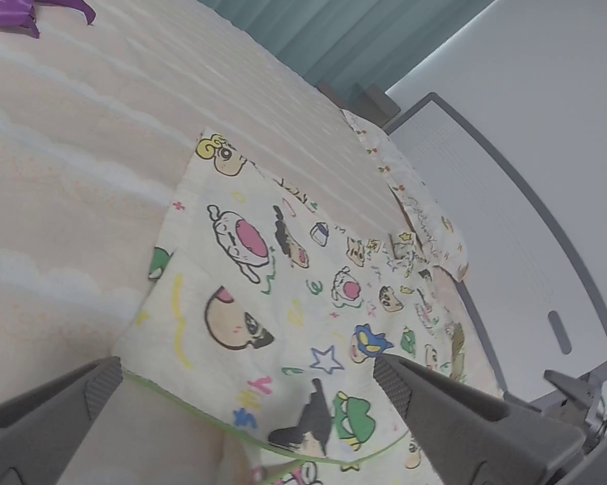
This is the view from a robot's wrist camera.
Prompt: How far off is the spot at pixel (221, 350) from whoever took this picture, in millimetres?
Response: 120 mm from the camera.

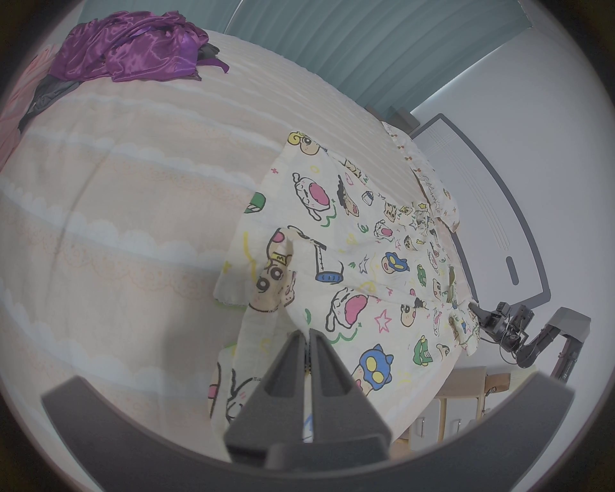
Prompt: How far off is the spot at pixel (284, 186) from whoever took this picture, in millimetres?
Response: 157 mm from the camera.

